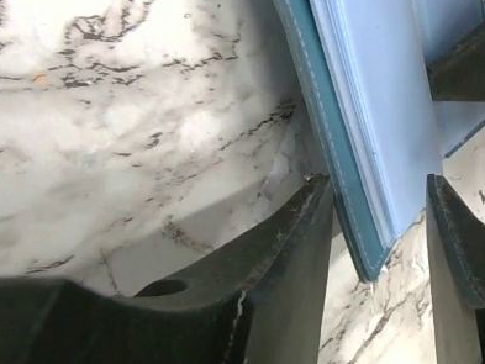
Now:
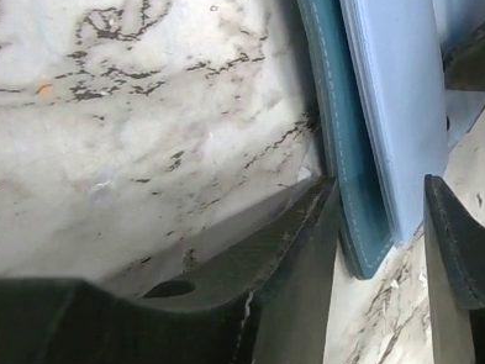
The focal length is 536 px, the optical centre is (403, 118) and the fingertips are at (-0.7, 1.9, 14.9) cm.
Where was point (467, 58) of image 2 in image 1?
[446, 71]
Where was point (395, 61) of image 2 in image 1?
[378, 66]
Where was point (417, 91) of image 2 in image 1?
[404, 96]
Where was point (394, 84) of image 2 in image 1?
[378, 87]
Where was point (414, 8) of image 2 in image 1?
[395, 17]
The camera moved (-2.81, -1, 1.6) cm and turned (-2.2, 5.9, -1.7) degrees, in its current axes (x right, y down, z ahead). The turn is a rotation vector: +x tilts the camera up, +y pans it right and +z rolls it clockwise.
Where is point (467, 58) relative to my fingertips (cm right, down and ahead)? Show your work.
In image 1: (446, 71)
Lens distortion: small
Corrected for the turn = (446, 71) rotated by (2.2, -5.9, 1.7) degrees = (392, 51)
Shift in x = 392 - 467 = -75 px
Pixels from centre = 392 - 403 = -11 px
Depth = (focal length * move right - pixels from centre * move ahead) / shift = (536 * (-2.81) - (-11) * 1.6) / (-75) = (-1506.16 - (-17.6)) / (-75) = -1488.56 / (-75) = 19.8 cm
Right of the camera = (x - centre x) * depth / focal length = (467 - 403) * 19.8 / 536 = 2.4 cm
Down from the camera = (y - centre y) * depth / focal length = (58 - 118) * 19.8 / 536 = -2.2 cm
Offset = (right, down, depth) - fingertips = (2.4, -2.2, 19.8) - (-0.7, 1.9, 14.9) = (3.1, -4.1, 4.9) cm
Between the fingers? no
